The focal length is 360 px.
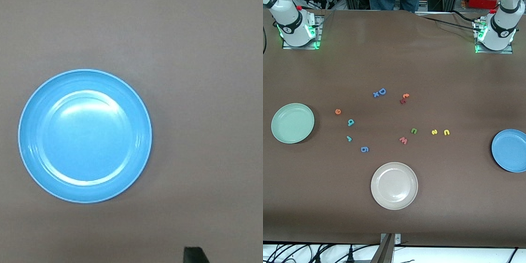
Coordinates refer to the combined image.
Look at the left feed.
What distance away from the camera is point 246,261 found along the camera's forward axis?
1.867ft

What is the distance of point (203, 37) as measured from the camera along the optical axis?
22.06 inches

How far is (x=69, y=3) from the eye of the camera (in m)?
0.55

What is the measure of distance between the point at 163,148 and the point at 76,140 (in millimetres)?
134

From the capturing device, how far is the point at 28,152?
1.750 ft

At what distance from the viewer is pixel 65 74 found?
0.53 meters

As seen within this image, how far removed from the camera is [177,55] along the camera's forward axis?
0.56 m

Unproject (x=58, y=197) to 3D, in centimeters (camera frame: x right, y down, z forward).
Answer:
(-11.3, 10.1, 55.3)

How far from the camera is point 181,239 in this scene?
56.4 cm

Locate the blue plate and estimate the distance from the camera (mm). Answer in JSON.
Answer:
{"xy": [84, 136], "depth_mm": 546}

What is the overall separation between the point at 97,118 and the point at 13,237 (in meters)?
0.23

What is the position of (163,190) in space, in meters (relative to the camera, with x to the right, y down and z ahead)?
(0.048, 0.090, 0.561)

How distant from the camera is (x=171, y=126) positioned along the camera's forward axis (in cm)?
56.0

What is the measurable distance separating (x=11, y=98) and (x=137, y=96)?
19.5 centimetres

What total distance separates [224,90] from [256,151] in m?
0.10
